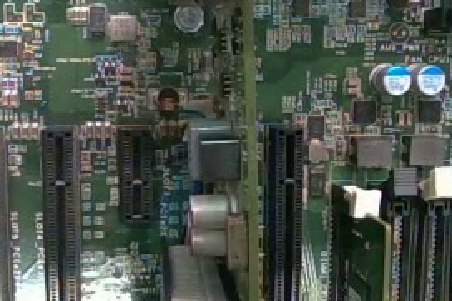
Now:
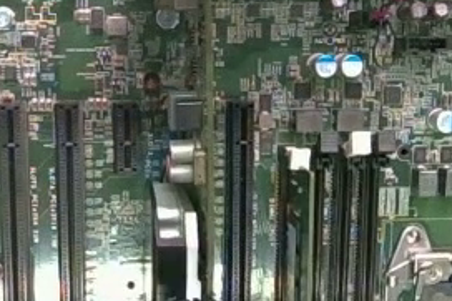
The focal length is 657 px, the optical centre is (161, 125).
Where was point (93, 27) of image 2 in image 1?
[93, 30]
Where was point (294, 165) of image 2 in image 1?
[359, 212]
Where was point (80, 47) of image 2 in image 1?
[75, 56]
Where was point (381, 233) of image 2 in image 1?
out of view
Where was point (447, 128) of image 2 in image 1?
out of view
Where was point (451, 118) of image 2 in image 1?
out of view
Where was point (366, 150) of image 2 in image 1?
out of view
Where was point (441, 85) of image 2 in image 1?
out of view
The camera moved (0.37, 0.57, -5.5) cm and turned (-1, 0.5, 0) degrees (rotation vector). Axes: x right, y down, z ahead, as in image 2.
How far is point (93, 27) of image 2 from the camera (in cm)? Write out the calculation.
In image 1: (93, 30)
Lens distortion: small
With the camera's turn undone = (93, 30) rotated by (1, -0.5, 0) degrees = (87, 18)
Parallax in y = 18 − 27 = -9 px, too small to triangulate
Estimated depth ≈ 23.4 cm
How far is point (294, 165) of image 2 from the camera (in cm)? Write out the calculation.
In image 1: (359, 212)
Lens distortion: small
With the camera's turn undone = (359, 212) rotated by (1, -0.5, 0) degrees = (352, 200)
Parallax in x = 352 − 294 = 58 px
Pixels from centre = 352 − 161 = 191 px
Depth = (focal length × move right − pixels from centre × move ahead) ÷ parallax = (657 × 0.37 − 191 × (-5.5)) ÷ 58 = (243.09 − (-1050.5)) ÷ 58 = 1293.59 ÷ 58 = 22.3 cm
